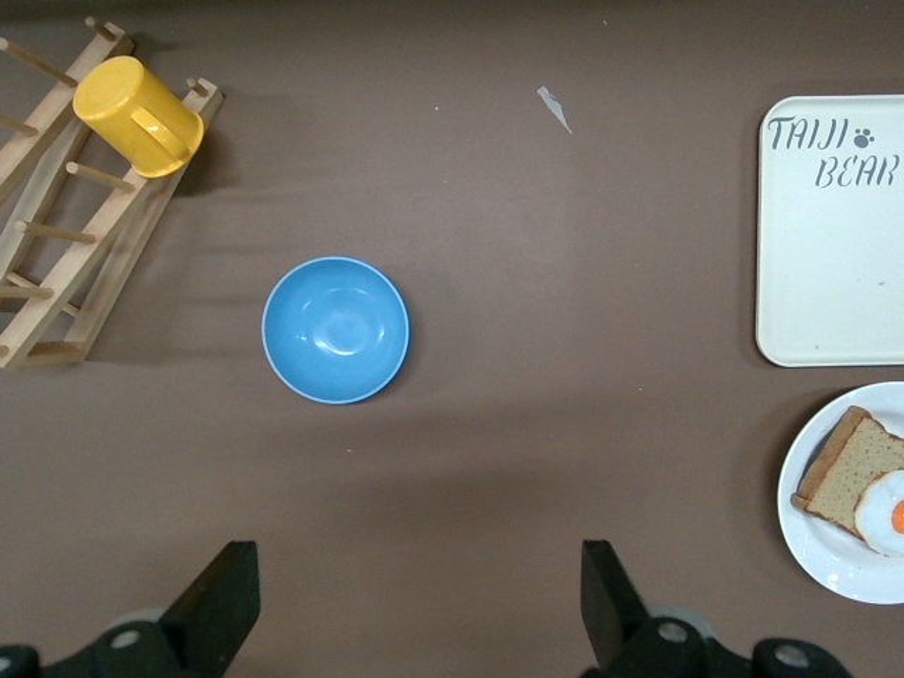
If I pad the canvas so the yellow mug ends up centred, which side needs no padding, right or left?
Right
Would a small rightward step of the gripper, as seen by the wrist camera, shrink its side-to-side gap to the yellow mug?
No
